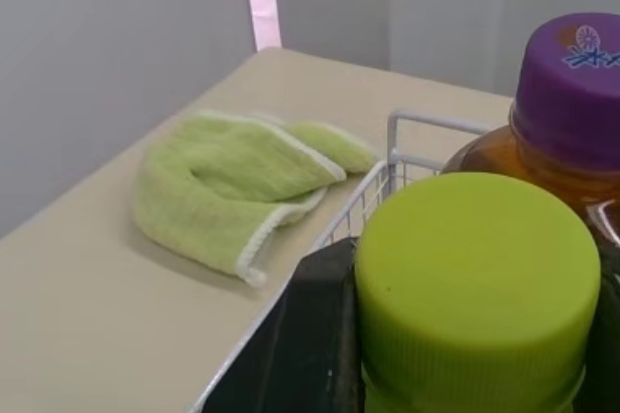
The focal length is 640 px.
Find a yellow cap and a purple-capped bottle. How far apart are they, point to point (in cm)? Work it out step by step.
Yellow cap: pixel (477, 267), depth ~ 7.7 cm
Purple-capped bottle: pixel (604, 78), depth ~ 10.1 cm
Offset across the image ~ 3.5 cm
Depth offset = 10.1 - 7.7 = 2.4 cm
Straight-line distance = sqrt(offset across the image**2 + depth offset**2) = sqrt(3.5**2 + 2.4**2) = 4.2 cm
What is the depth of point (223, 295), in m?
0.476
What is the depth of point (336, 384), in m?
0.063
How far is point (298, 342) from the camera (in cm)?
6.8
